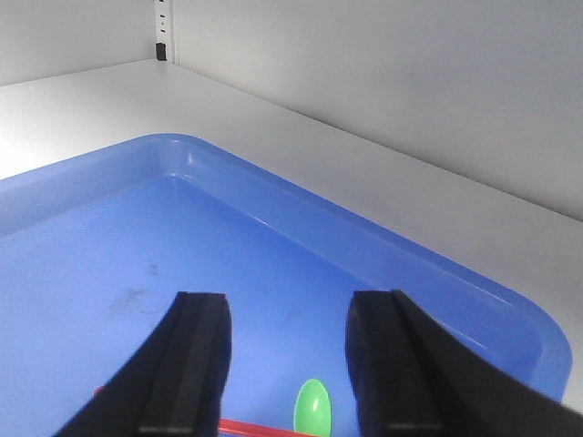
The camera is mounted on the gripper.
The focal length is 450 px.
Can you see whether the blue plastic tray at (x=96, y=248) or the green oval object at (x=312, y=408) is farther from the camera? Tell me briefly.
Looks like the blue plastic tray.
